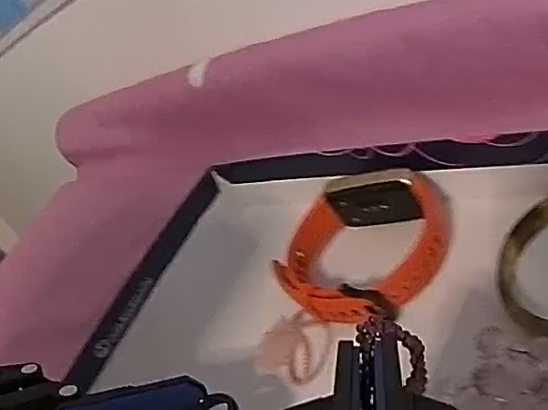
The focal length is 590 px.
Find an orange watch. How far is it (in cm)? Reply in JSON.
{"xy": [386, 196], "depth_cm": 23.3}
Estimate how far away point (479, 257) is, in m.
0.21
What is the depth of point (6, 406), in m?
0.17
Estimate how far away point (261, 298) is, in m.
0.26
